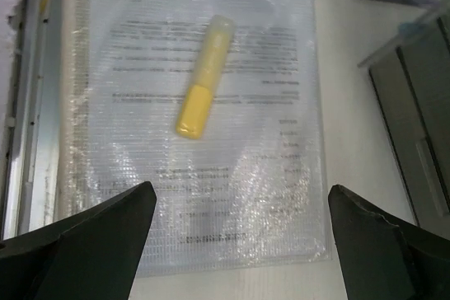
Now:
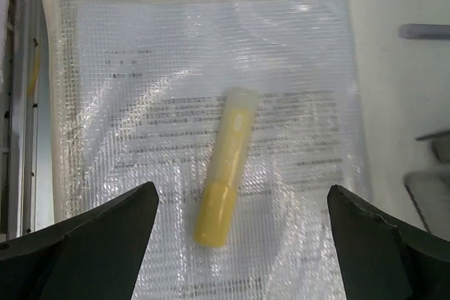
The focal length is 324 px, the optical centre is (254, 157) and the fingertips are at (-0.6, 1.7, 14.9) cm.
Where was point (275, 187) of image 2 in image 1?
[245, 99]
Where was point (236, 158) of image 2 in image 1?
[215, 69]
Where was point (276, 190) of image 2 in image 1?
[245, 101]
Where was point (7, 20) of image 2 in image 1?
out of view
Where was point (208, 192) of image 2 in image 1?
[189, 93]
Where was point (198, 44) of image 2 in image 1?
out of view
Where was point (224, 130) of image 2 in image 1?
[205, 48]
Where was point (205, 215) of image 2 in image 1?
[187, 110]
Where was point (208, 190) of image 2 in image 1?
[189, 91]
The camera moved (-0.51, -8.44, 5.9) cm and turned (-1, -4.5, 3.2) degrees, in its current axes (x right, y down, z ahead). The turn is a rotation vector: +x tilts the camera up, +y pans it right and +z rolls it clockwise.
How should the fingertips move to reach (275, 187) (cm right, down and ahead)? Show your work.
Same point in image 1: (245, 99)
Lens distortion: small
Corrected for the turn = (245, 99) rotated by (1, 4.5, -3.2) degrees = (267, 93)
Parallax in y = 93 - 187 = -94 px
Pixels from centre = 93 - 157 = -64 px
Depth = (focal length × move down - pixels from centre × move ahead) / parallax = (324 × (-8.44) - (-64) × 5.9) / (-94) = (-2734.56 - (-377.6)) / (-94) = -2356.96 / (-94) = 25.1 cm
Right of the camera = (x - centre x) × depth / focal length = (275 - 254) × 25.1 / 324 = 1.6 cm
Down from the camera = (y - centre y) × depth / focal length = (187 - 157) × 25.1 / 324 = 2.3 cm
From the fingertips = (right, down, depth) - fingertips = (1.6, 2.3, 25.1) - (-0.6, 1.7, 14.9) = (2.2, 0.6, 10.2) cm
Would the fingertips close on that exact spot? no
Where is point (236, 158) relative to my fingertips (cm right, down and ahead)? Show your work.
Same point in image 1: (215, 69)
Lens distortion: small
Corrected for the turn = (215, 69) rotated by (1, 4.5, -3.2) degrees = (236, 65)
Parallax in y = 65 - 158 = -93 px
Pixels from centre = 65 - 157 = -92 px
Depth = (focal length × move down - pixels from centre × move ahead) / parallax = (324 × (-8.44) - (-92) × 5.9) / (-93) = (-2734.56 - (-542.8)) / (-93) = -2191.76 / (-93) = 23.6 cm
Right of the camera = (x - centre x) × depth / focal length = (236 - 254) × 23.6 / 324 = -1.3 cm
Down from the camera = (y - centre y) × depth / focal length = (158 - 157) × 23.6 / 324 = 0.1 cm
From the fingertips = (right, down, depth) - fingertips = (-1.3, 0.1, 23.6) - (-0.6, 1.7, 14.9) = (-0.7, -1.6, 8.7) cm
Would the fingertips close on that exact spot? no
